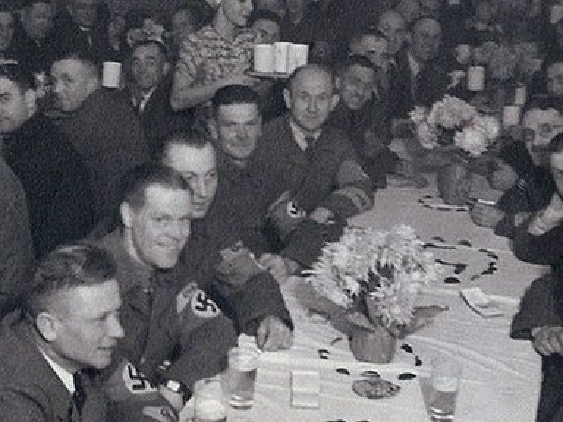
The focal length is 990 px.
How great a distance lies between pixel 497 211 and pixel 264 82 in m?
2.01

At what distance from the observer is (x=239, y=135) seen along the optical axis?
5067 mm

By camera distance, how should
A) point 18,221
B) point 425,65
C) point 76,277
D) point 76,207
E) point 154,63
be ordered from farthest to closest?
point 425,65, point 154,63, point 76,207, point 18,221, point 76,277

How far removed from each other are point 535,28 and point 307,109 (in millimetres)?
5809

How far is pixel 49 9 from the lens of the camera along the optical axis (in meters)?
8.59

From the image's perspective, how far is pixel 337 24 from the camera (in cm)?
1040

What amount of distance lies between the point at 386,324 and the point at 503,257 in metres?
1.70

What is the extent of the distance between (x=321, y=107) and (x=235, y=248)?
167 centimetres

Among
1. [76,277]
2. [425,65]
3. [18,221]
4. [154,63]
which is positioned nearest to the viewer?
[76,277]

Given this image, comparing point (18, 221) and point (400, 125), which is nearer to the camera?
point (18, 221)

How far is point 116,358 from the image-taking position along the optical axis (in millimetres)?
3334

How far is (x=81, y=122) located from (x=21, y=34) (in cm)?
350

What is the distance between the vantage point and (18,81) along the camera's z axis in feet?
16.6

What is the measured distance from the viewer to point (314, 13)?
406 inches

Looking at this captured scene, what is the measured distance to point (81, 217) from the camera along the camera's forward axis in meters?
4.97

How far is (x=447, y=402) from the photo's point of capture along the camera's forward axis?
2.98 metres

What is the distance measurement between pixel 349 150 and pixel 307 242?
1.48 meters

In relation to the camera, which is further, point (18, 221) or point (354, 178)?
point (354, 178)

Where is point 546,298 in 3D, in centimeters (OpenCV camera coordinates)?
(103, 34, 387)

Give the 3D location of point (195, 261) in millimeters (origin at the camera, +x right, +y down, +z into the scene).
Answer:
(-360, 212, 4141)

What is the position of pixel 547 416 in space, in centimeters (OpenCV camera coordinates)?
(108, 84, 403)

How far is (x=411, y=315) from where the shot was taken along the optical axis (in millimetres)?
3276
